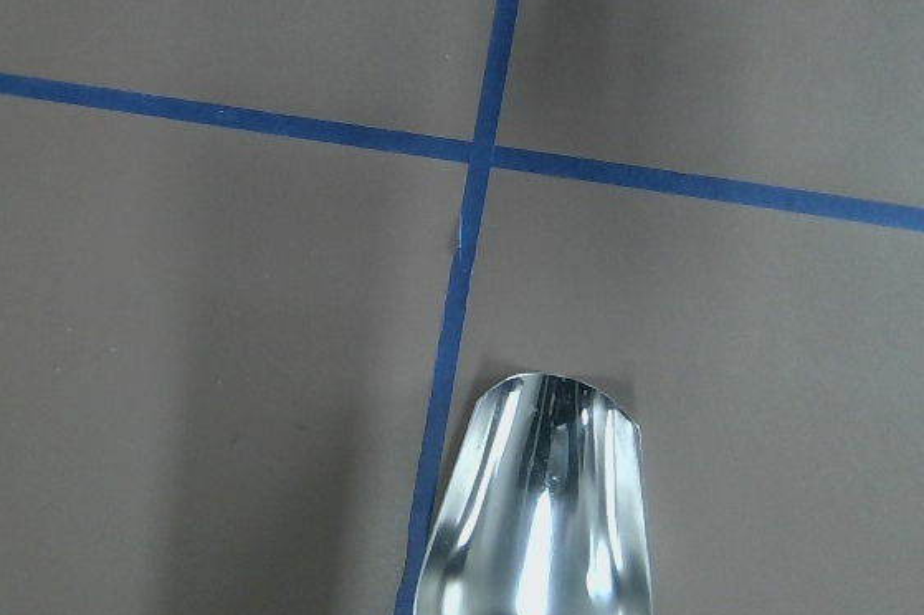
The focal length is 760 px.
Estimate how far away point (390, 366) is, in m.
0.354
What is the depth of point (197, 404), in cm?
36.3
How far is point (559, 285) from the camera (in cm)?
34.7
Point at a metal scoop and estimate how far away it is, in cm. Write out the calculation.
Location: (533, 597)
Edges: (433, 530), (643, 530)
Span in pixels = 643 − 433 = 210 px
Actual span ≈ 9.1 cm
Distance from the camera = focal length × actual span / span in pixels = 760 × 9.1 / 210 = 32.9 cm
